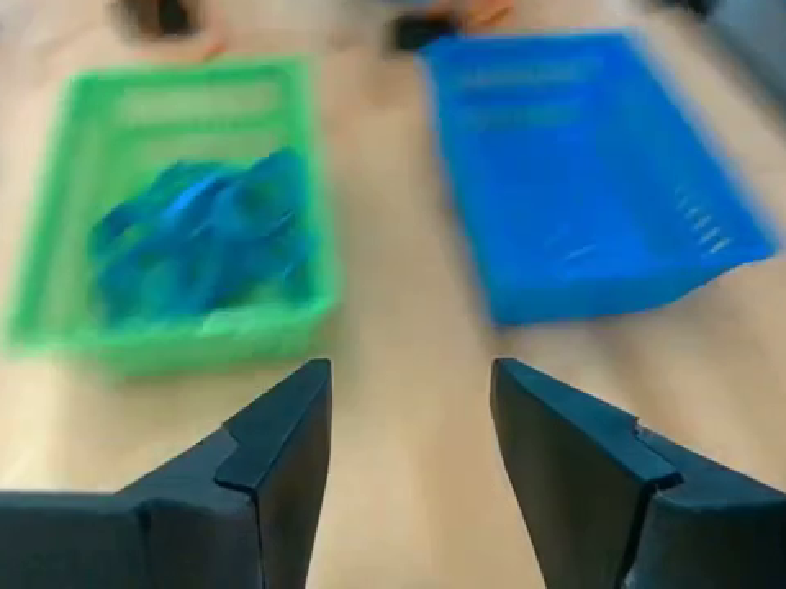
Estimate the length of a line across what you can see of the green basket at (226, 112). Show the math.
True size ≈ 11.2 cm
Opposite edges: (32, 229), (327, 208)
Apparent size = √((327 − 32)² + (229 − 208)²) = 296 px
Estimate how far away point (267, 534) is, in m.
0.062
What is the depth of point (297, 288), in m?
0.245
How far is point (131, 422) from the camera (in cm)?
21.7
